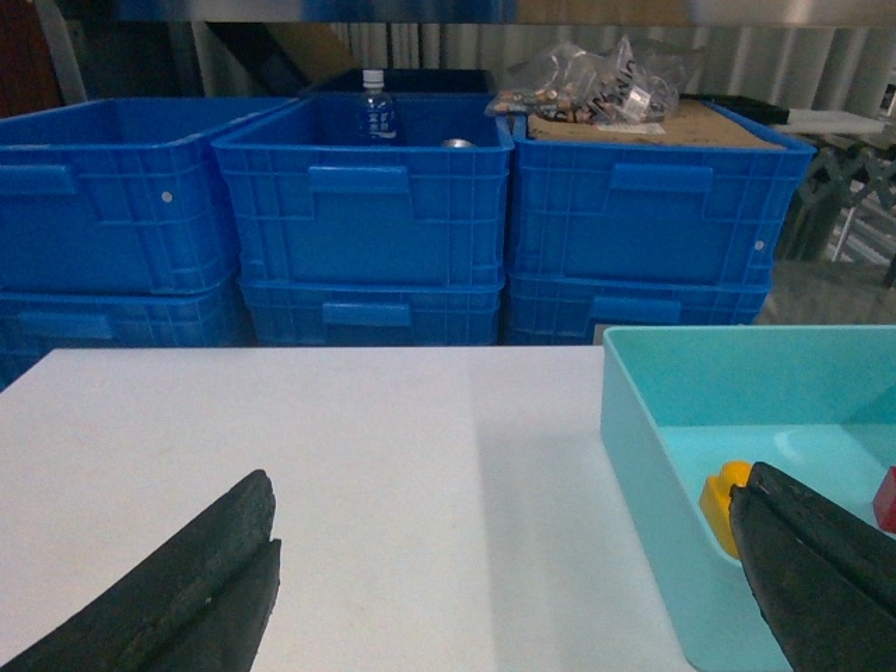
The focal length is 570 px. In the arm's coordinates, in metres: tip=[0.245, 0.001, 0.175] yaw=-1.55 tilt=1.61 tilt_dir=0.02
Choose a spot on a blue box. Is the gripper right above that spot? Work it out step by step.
Blue box: pixel (651, 462)
Where the gripper would land: below the picture
Error right in the picture ~ 0.110 m
Error up in the picture ~ 0.201 m
Picture right, in the arm's axes = (cos(yaw), sin(yaw)) = (cos(-1.55), sin(-1.55)) = (0.021, -1.000)
Picture up, in the arm's axes = (-sin(yaw), cos(yaw)) = (1.000, 0.021)
Move = error right * picture right + error up * picture up = 0.110 * (0.021, -1.000) + 0.201 * (1.000, 0.021) = (0.203, -0.106) m
Goal = tip + move = (0.245, 0.001) + (0.203, -0.106) = (0.448, -0.105) m
Length of the move = sqrt(0.203**2 + (-0.106)**2) = 0.229 m
Lined up (within 0.02 m)? 0.229 >= 0.02, so no
